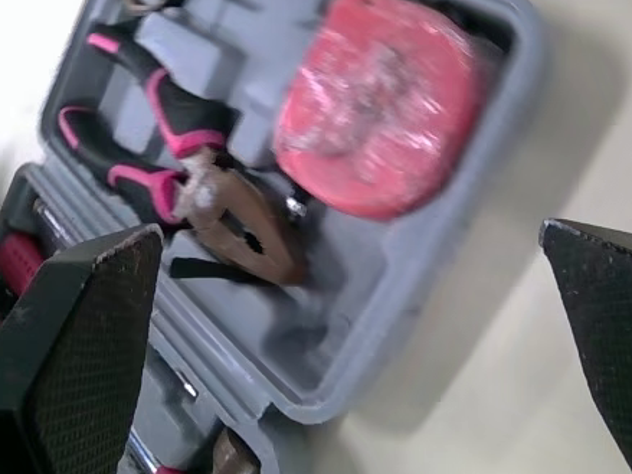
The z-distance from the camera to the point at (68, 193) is 23.6 centimeters.
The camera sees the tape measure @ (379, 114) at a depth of 14.1 centimeters.
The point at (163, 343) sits 19.3 centimeters from the camera.
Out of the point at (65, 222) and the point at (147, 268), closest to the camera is the point at (147, 268).
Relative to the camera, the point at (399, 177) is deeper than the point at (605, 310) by 5.2 centimeters.
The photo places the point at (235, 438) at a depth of 16.8 centimeters.
